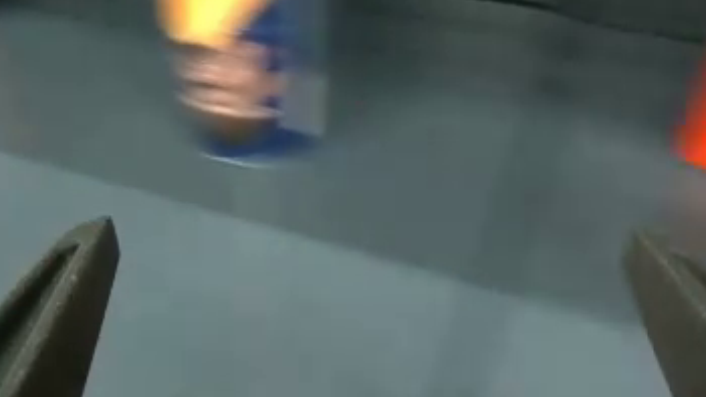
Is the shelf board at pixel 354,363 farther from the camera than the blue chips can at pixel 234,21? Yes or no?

no

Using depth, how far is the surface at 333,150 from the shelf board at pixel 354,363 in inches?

5.4 in

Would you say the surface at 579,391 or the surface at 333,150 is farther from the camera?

the surface at 333,150

